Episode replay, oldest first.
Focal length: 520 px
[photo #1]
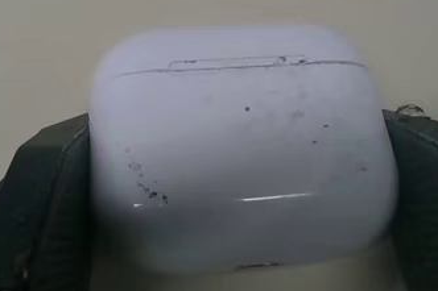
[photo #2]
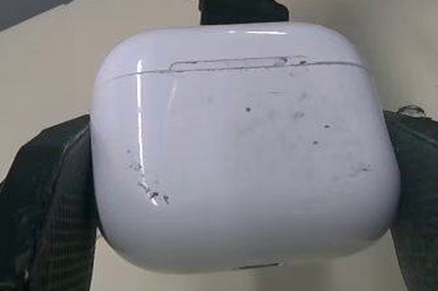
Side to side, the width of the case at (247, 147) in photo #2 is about 5 centimetres.
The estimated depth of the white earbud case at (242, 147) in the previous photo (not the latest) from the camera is 8 centimetres.
